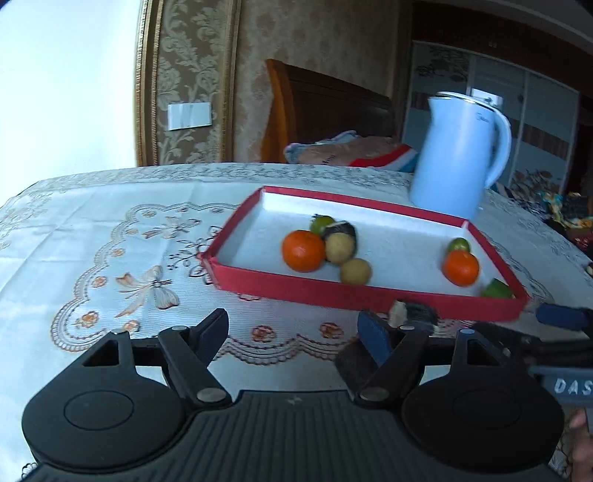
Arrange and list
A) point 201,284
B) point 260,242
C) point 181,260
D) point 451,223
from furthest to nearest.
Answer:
point 451,223 > point 260,242 > point 181,260 > point 201,284

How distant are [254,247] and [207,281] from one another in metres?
0.075

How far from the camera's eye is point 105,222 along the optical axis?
12.86 inches

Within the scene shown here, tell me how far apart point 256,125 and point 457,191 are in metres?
1.008

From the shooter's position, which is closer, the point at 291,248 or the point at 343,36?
the point at 291,248

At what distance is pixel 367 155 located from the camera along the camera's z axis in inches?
51.21

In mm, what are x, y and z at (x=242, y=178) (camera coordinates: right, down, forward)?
(-96, -128, 511)

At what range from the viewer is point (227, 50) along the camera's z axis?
838mm

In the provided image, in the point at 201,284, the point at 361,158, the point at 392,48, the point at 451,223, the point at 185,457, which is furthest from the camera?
the point at 392,48

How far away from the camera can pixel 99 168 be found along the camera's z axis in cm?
69.2

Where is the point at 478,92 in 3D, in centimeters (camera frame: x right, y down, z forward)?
(235.5, -196.3, 253.3)

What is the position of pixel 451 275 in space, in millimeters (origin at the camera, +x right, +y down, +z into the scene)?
(173, 32, 268)

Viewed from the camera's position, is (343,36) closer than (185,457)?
No

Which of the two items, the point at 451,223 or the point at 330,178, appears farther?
the point at 330,178

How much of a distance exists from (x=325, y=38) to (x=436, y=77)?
7.906 ft

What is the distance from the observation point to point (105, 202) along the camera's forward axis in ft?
1.265

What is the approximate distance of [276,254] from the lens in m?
0.298

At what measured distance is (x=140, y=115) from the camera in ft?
2.263

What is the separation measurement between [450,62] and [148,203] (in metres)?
3.900

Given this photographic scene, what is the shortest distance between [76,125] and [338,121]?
1408 millimetres

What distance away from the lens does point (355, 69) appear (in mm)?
1739

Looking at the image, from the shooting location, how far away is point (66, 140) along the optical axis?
57.6 cm

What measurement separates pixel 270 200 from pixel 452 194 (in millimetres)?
325
